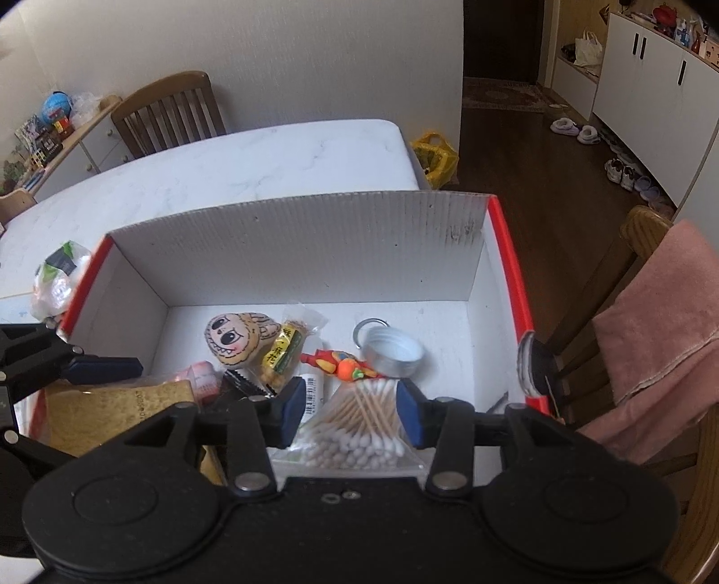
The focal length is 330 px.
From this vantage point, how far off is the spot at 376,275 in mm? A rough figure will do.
234
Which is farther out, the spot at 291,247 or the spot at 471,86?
spot at 471,86
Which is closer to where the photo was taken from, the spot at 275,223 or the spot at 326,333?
spot at 275,223
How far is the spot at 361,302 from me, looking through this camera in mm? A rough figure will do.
262
